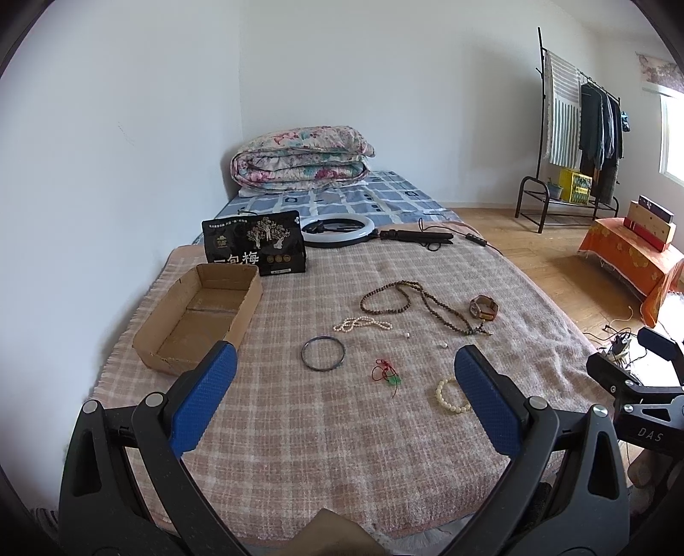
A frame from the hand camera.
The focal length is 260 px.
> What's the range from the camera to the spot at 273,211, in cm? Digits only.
104.7
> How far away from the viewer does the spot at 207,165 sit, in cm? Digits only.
97.0
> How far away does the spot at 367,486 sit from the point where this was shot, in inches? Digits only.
8.6
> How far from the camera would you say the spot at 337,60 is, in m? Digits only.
1.337
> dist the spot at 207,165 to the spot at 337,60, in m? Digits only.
1.140
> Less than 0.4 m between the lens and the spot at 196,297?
No.
